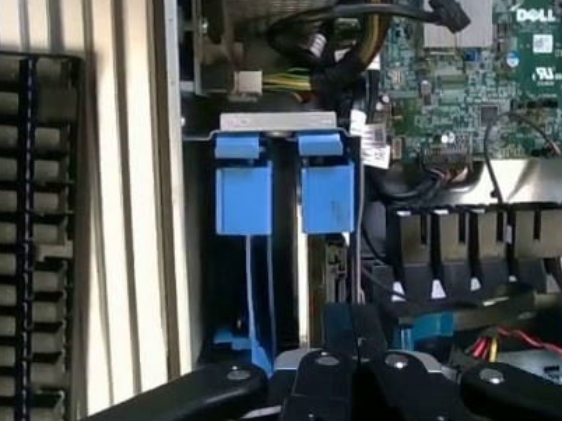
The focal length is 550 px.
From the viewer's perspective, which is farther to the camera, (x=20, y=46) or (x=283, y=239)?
(x=20, y=46)

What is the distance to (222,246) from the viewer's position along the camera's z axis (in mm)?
253

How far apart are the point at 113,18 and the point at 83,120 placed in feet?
0.23

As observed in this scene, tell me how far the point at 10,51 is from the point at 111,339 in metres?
0.20

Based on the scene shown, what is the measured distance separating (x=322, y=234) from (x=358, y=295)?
0.03 metres

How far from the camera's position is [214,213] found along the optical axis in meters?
0.23

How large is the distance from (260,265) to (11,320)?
0.601ft

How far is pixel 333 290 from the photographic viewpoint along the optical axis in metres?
0.23

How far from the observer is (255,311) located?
0.25 meters

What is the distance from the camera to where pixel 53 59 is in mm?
328

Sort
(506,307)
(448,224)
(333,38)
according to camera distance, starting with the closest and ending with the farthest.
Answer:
1. (506,307)
2. (448,224)
3. (333,38)

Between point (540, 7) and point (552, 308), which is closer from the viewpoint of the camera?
point (552, 308)

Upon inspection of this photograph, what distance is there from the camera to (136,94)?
357 millimetres

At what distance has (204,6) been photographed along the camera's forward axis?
22.6 cm

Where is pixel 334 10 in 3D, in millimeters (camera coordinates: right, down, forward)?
(26, -96, 256)

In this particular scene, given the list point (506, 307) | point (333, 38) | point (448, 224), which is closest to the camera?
point (506, 307)

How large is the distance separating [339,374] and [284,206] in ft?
0.45

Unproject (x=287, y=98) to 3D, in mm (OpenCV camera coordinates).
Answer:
(3, -57, 276)

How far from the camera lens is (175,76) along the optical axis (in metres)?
0.19

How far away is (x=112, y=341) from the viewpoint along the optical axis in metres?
0.39

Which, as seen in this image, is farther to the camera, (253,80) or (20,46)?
(20,46)

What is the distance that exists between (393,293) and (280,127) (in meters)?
0.12

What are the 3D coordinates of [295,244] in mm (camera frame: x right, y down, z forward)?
(6, 14, 233)
